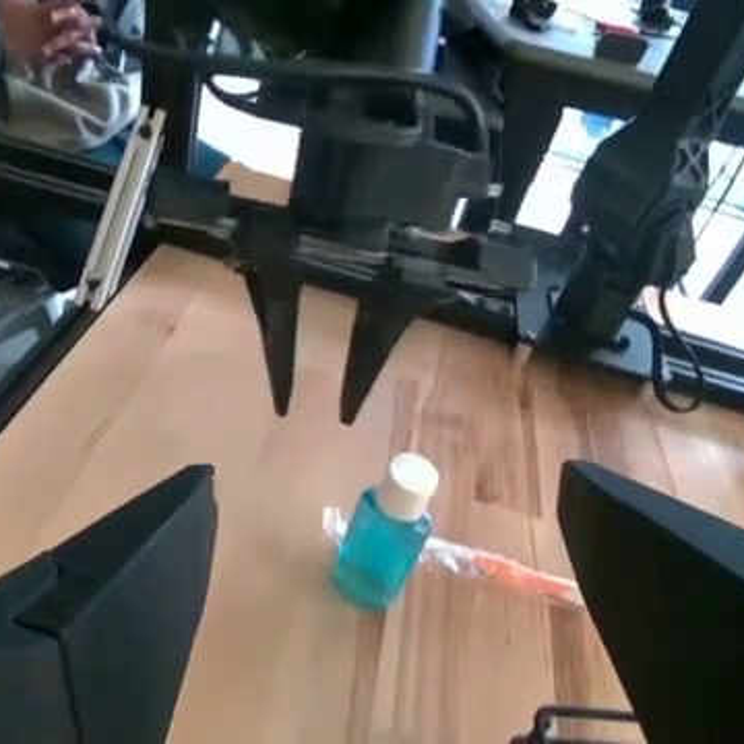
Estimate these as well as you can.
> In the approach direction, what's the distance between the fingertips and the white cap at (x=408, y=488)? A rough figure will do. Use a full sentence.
To be level with the white cap at (x=408, y=488), the gripper must still advance 0.15 meters.
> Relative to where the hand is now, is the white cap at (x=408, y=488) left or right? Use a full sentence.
Relative to the gripper, the white cap at (x=408, y=488) is on the right.
